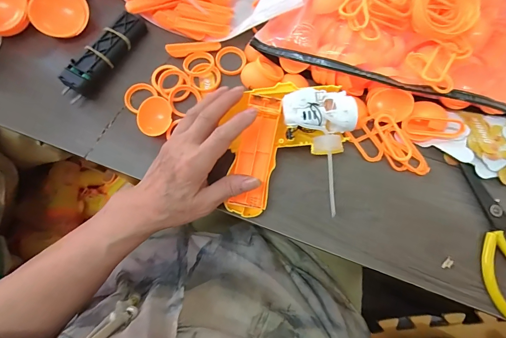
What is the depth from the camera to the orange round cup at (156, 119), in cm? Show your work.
Edge pixels: (154, 96), (154, 136)
Real size across the line of sight ≈ 4.3 cm
Size in the image = 136 − 96 = 40 px
Focal length ≈ 290 px
Distance = focal length × real size / size in the image = 290 × 4.3 / 40 = 31.2 cm
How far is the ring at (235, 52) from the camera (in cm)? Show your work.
Edge pixels: (215, 60), (246, 60)
Real size across the line of sight ≈ 3.7 cm
Size in the image = 246 − 215 = 31 px
Distance = focal length × real size / size in the image = 290 × 3.7 / 31 = 34.6 cm
